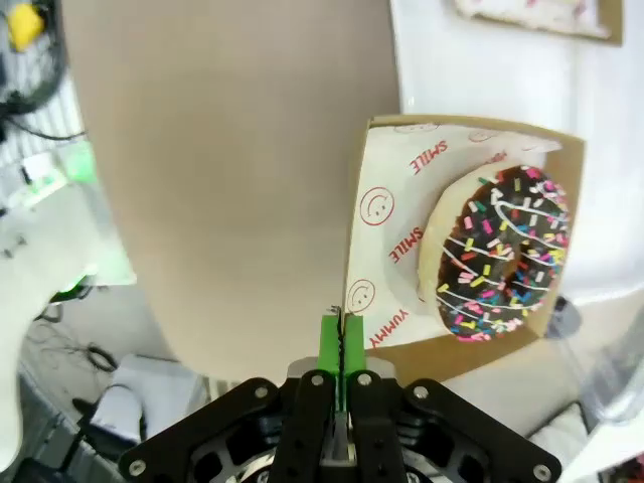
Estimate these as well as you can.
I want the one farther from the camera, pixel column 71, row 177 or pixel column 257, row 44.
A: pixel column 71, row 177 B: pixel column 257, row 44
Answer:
A
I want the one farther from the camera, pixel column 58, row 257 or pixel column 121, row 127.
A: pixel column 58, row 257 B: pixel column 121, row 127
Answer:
A
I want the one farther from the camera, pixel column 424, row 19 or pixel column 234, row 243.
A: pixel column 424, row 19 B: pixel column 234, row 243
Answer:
B
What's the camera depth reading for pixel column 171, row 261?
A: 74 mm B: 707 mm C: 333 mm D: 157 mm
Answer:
C
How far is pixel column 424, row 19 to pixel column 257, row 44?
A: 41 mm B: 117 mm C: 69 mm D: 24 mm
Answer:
B
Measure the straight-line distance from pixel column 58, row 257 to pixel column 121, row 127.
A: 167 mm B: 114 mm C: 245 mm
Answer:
C
